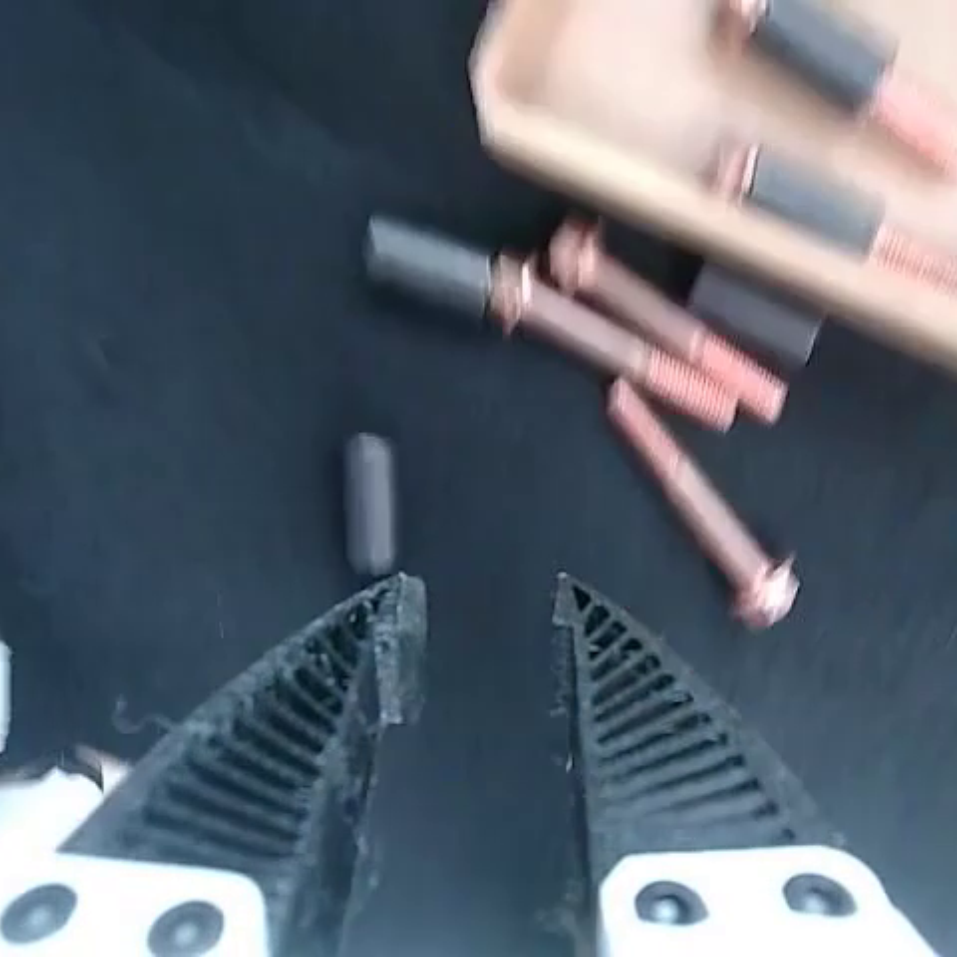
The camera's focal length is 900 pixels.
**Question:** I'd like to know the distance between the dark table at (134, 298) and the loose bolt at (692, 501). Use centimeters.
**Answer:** 17.5 cm

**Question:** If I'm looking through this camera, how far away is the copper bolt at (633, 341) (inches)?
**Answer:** 9.7 in

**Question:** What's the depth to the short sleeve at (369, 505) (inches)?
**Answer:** 10.3 in

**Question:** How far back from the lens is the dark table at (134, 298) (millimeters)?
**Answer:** 269 mm

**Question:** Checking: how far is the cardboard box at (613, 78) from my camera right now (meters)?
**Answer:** 0.245 m

